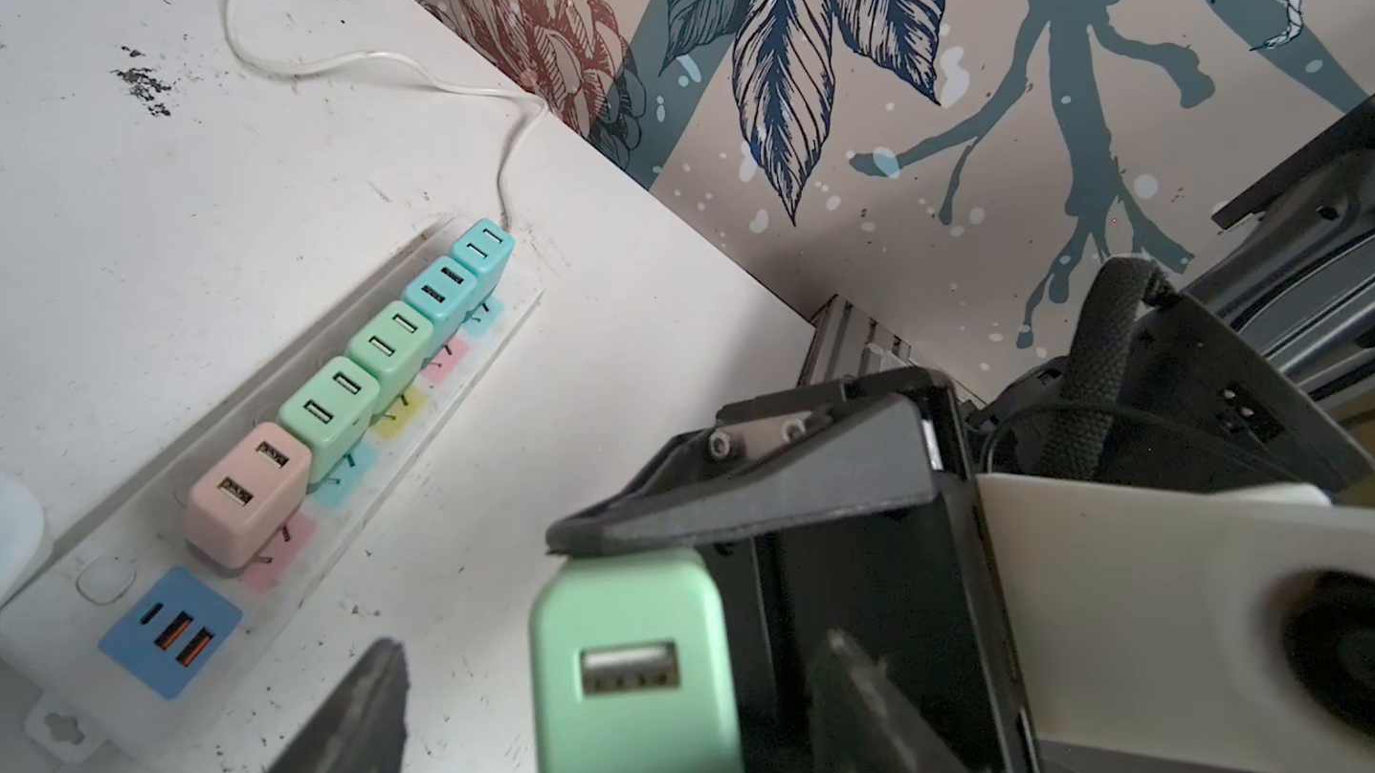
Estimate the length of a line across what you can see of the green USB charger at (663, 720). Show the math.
Actual span: about 2.5 cm
Edges: (537, 730), (736, 715)
Span in the image = sqrt((736 - 537)^2 + (730 - 715)^2) = 200 px
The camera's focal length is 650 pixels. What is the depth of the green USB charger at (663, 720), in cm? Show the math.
Distance from the camera = focal length * actual span / span in the image = 650 * 2.5 / 200 = 8.1 cm
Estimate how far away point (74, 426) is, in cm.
29.7
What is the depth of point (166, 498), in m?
0.270
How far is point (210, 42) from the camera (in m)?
0.483
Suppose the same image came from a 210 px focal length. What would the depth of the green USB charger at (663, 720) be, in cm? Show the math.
Distance from the camera = focal length * actual span / span in the image = 210 * 2.5 / 200 = 2.6 cm
